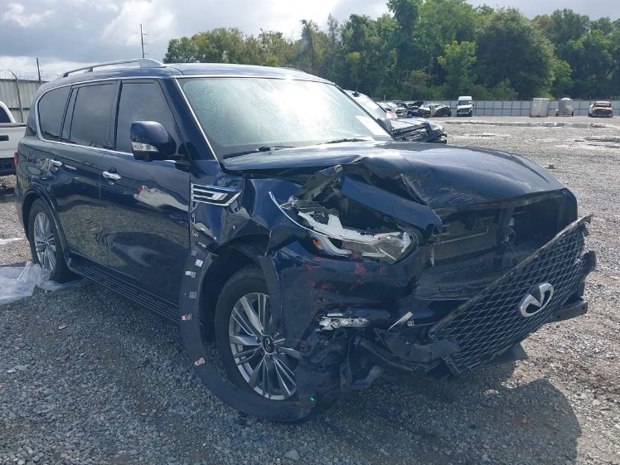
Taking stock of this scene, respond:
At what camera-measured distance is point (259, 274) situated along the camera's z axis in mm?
3210

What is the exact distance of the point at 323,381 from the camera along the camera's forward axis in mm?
2863

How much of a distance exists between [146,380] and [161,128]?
1659 millimetres

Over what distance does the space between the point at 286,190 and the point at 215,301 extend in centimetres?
94

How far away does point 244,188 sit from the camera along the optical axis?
3289 mm

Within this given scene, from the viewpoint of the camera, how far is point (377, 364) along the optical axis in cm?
283

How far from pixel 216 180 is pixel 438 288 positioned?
142 centimetres

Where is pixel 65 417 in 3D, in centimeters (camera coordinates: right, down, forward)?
(-144, 109, 346)

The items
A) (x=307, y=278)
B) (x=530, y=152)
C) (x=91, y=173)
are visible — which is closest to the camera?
(x=307, y=278)

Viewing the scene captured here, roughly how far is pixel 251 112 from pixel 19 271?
3.66 metres

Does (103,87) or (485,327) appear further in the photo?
(103,87)

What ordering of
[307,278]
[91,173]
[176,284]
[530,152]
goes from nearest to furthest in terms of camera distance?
[307,278], [176,284], [91,173], [530,152]

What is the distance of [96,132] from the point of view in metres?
4.82

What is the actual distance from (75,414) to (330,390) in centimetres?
165

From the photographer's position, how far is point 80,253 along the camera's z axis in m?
5.16

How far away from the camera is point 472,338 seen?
2.98 metres

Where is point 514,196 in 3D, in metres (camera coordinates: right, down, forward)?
(1.07, -0.19, 3.13)

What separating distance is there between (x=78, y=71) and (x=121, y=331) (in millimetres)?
2628

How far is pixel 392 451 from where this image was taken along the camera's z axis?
311 cm

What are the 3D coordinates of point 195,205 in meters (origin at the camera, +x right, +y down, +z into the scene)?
(-0.70, -0.17, 3.60)

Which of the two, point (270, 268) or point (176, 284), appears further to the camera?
point (176, 284)

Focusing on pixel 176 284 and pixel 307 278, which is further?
pixel 176 284

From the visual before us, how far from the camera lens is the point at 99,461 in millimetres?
3042
